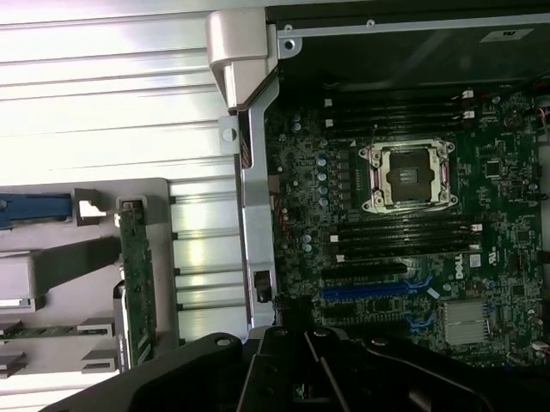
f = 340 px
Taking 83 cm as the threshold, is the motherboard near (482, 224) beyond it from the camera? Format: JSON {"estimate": false}
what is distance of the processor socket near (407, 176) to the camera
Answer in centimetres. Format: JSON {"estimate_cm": 35.0}
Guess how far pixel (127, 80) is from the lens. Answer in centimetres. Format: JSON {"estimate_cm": 36.3}
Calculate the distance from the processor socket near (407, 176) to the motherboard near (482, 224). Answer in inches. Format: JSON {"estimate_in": 3.8}
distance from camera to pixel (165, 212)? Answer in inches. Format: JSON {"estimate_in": 14.3}
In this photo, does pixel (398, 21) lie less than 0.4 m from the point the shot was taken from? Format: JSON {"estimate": true}
